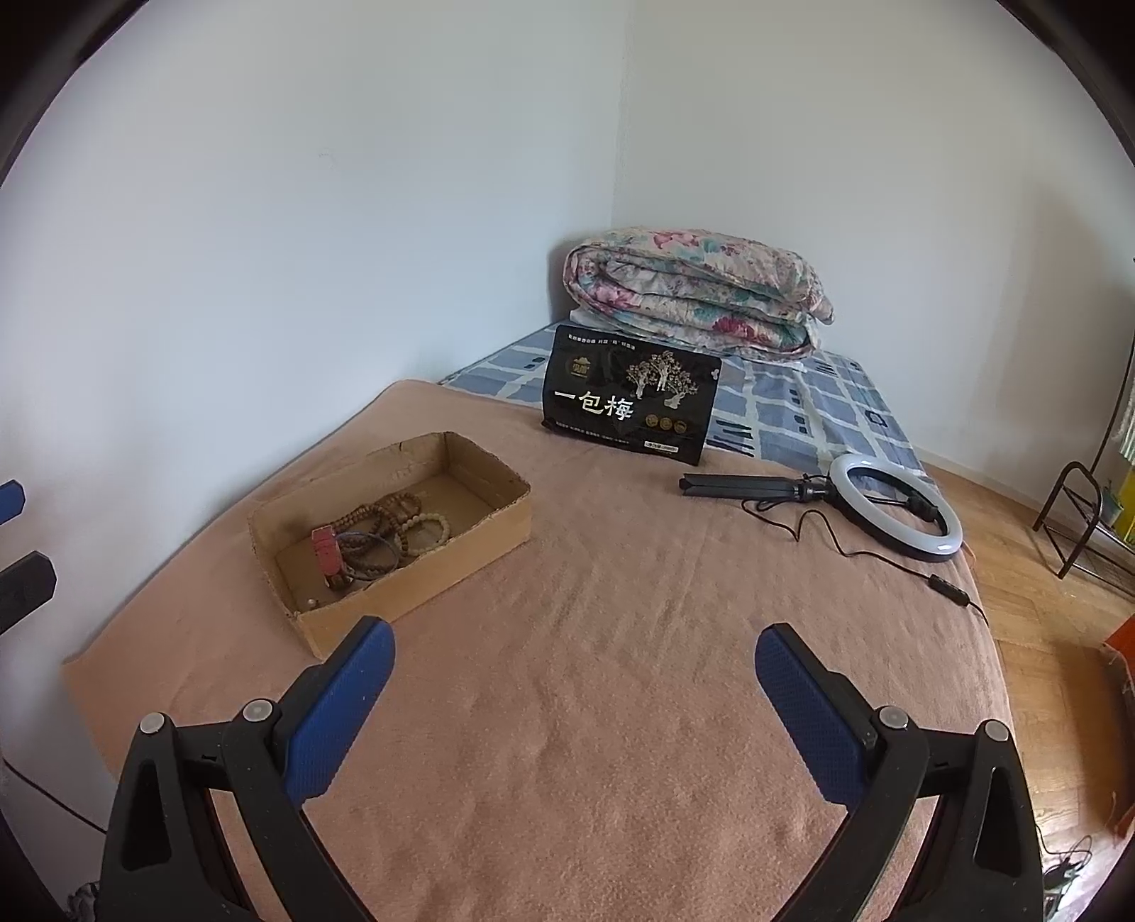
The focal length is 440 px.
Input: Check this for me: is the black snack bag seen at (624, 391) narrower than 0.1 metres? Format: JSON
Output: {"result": false}
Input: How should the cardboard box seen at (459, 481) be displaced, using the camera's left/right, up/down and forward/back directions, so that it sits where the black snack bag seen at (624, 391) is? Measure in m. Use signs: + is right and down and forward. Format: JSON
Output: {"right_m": 0.208, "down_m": -0.125, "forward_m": 0.069}
